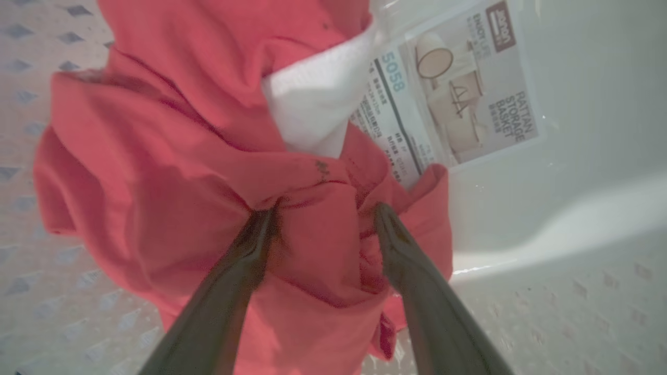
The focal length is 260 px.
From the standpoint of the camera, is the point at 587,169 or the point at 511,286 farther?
the point at 511,286

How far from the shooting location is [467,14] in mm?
101

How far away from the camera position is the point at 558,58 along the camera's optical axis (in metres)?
0.10

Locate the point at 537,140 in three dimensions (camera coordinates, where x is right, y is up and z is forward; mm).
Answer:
(92, 18, 112)

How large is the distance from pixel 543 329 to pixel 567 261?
0.124 feet

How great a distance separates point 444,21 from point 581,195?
0.10m

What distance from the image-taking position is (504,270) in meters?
0.14

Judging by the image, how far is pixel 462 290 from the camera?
14.9cm

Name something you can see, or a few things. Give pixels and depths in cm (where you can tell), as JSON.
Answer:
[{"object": "red clothes", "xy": [172, 156]}, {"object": "label sticker", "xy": [458, 94], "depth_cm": 11.2}]

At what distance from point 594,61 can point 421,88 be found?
0.07m

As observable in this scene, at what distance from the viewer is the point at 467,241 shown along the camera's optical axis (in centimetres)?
13.9

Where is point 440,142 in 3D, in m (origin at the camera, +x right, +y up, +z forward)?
(0.052, 0.018, 0.122)

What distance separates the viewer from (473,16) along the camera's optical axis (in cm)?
10.1

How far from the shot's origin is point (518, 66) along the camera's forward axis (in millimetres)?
103

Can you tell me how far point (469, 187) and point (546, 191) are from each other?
0.113 ft

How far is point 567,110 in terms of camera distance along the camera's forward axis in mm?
104

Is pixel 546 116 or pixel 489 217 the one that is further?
pixel 489 217
